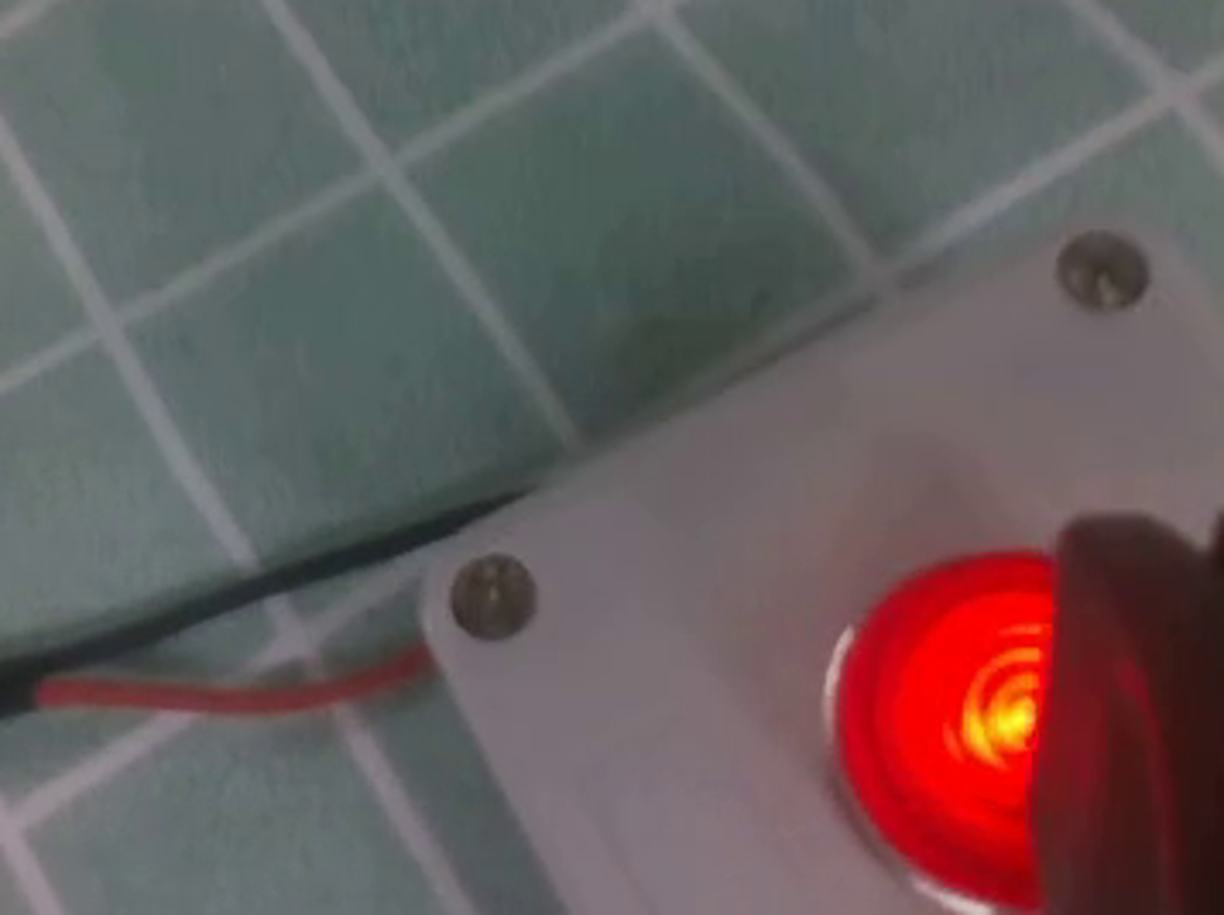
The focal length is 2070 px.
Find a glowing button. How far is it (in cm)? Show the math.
Location: (961, 721)
Endpoints: (939, 567), (939, 896)
Apparent size = 896 - 567 = 329 px
Real size ≈ 2.5 cm
Depth = focal length * real size / apparent size = 2070 * 2.5 / 329 = 15.7 cm
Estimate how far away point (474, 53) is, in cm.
26.8
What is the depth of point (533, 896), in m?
0.232
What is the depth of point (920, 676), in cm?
16.1
